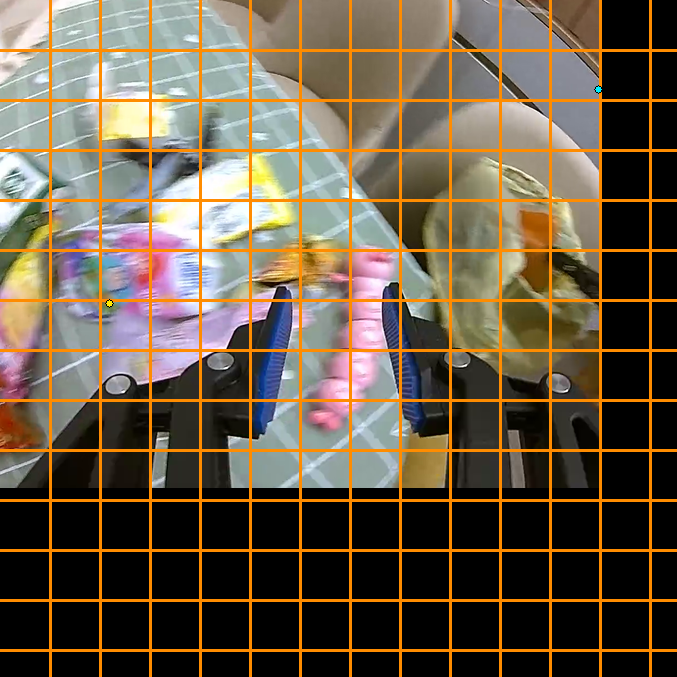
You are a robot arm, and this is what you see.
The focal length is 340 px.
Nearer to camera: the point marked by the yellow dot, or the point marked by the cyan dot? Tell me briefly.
The point marked by the yellow dot is nearer.
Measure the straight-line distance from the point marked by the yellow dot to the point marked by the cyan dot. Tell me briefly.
Close to 90.8 cm.
